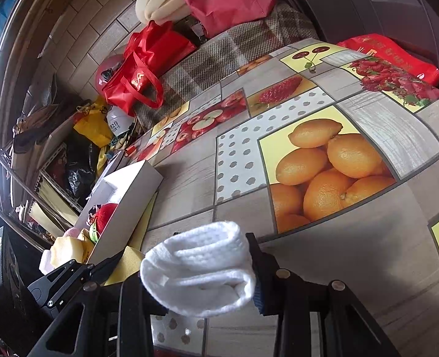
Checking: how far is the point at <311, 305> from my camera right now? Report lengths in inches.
That's 2.5 in.

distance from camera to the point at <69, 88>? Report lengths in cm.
About 86.0 cm from the camera.

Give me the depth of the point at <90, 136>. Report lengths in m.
Around 0.824 m.

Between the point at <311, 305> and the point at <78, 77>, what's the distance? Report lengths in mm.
My estimate is 1395 mm.

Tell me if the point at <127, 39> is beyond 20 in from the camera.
Yes

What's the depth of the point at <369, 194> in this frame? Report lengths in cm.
Roughly 9.5 cm.

